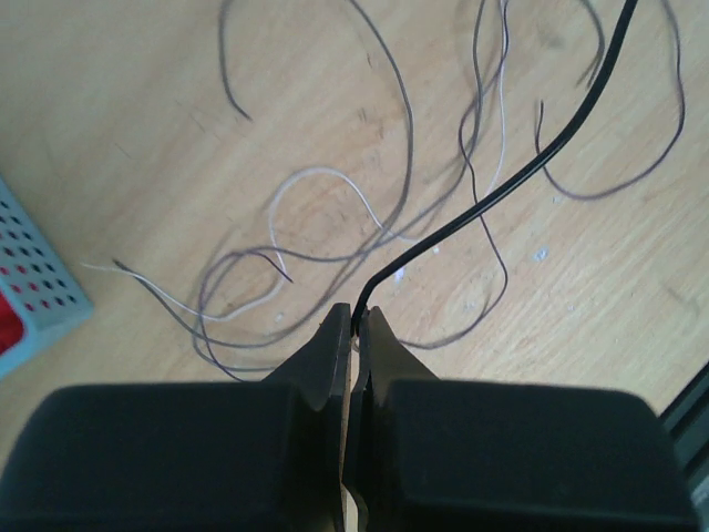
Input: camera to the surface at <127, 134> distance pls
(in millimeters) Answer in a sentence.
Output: The surface at <127, 134> lies at roughly 353 mm from the camera.
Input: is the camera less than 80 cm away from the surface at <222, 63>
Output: Yes
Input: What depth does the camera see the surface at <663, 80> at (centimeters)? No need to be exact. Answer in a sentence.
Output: The surface at <663, 80> is at a depth of 34 cm.
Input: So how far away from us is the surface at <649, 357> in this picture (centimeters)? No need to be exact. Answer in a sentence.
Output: The range from the camera to the surface at <649, 357> is 36 cm.
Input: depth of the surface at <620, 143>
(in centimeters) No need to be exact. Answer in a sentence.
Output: From where the picture was taken, the surface at <620, 143> is about 35 cm away.
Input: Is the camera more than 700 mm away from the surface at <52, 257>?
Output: No
